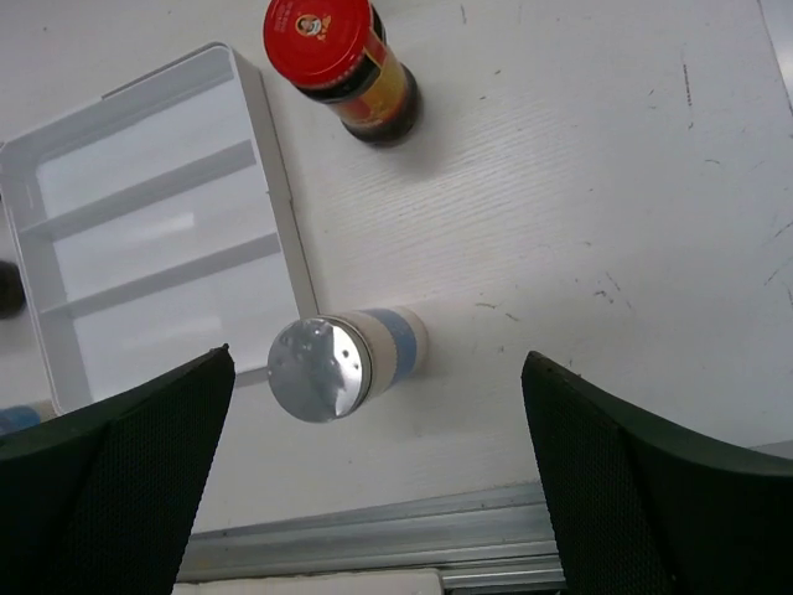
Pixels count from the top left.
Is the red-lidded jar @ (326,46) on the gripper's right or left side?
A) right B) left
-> B
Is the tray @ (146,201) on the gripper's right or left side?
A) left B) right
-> A
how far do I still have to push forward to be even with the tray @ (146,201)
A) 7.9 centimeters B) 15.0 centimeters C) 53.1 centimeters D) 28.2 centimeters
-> D
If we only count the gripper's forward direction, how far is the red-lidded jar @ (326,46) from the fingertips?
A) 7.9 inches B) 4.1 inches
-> A
